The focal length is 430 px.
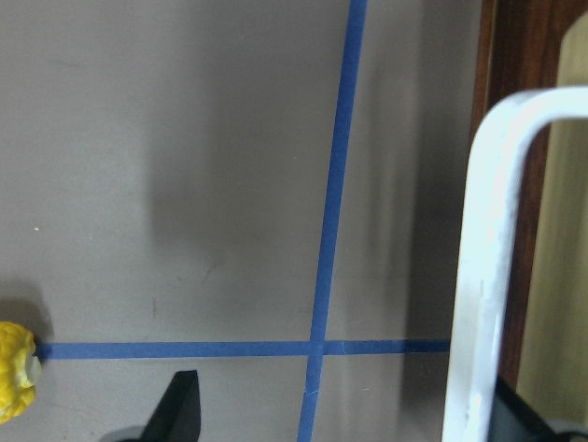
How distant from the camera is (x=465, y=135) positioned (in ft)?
0.883

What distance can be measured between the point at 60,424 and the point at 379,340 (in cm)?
20.0

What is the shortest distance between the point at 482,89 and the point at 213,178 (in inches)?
6.71

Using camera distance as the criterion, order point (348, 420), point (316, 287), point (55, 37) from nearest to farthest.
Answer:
point (55, 37)
point (316, 287)
point (348, 420)

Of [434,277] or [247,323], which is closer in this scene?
[247,323]

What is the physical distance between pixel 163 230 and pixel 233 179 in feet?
0.156

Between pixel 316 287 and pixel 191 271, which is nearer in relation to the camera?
pixel 191 271

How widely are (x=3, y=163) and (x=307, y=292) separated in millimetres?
177

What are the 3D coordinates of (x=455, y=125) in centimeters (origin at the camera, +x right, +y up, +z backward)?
(10.0, 5.9, -26.6)

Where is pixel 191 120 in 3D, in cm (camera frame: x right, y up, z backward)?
(-5.4, 5.4, -23.1)

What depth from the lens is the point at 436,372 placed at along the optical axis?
0.997 ft

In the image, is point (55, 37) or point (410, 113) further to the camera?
point (410, 113)

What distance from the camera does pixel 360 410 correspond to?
0.296 m

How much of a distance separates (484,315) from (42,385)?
237 millimetres

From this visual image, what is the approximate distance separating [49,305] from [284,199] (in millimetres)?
141

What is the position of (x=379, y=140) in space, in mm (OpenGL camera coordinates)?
(51, 48, -257)

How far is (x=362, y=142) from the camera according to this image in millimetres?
255

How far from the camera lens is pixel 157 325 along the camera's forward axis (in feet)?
0.822

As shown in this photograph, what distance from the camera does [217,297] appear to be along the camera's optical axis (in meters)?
0.255

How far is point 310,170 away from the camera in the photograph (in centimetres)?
25.1

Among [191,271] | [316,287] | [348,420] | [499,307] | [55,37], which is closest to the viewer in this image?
[499,307]

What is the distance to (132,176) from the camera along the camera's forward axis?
0.755ft

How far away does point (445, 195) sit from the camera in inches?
10.83
